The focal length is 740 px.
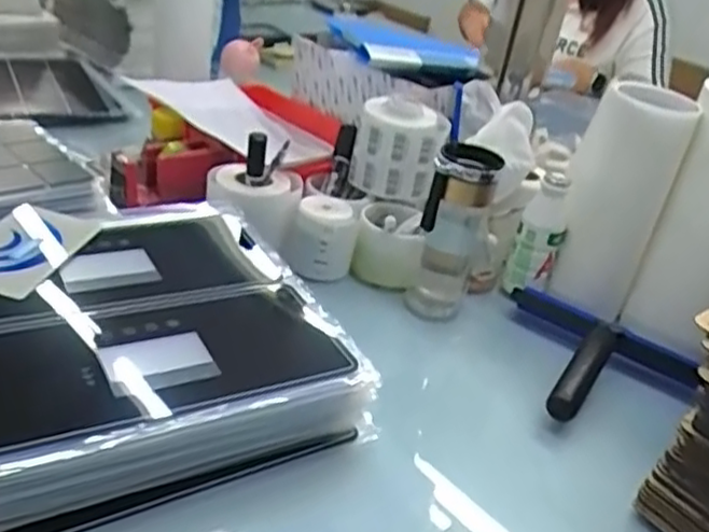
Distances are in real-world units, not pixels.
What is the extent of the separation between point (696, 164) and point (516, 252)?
20.5cm

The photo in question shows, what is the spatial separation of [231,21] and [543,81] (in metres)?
0.732

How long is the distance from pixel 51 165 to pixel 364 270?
370 millimetres

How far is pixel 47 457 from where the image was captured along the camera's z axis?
45.6 centimetres

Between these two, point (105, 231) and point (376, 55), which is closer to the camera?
point (105, 231)

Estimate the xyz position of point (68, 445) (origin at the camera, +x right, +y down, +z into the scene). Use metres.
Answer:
(-0.178, 0.112, 0.462)

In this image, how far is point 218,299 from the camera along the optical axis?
0.650m

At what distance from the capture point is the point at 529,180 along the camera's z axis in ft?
2.834

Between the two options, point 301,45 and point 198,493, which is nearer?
point 198,493

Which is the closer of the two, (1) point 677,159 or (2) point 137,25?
(1) point 677,159

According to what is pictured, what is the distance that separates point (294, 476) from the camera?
572 millimetres

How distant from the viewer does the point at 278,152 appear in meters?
0.811

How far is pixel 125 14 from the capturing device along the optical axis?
4.082 feet

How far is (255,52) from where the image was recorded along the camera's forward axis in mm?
1114

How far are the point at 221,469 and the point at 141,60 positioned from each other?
82.8cm

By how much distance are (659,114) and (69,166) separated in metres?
0.633

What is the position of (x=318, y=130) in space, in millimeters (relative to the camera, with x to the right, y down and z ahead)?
(-54, -203, 1115)

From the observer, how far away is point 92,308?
2.044 feet

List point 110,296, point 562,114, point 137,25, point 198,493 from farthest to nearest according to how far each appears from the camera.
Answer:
1. point 562,114
2. point 137,25
3. point 110,296
4. point 198,493

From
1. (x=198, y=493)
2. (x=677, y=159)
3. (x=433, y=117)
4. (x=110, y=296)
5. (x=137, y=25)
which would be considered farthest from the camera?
(x=137, y=25)

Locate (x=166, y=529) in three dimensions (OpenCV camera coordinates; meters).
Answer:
(-0.135, 0.189, 0.531)

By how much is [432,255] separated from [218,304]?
253 mm

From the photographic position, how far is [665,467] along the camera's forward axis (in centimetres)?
59.5
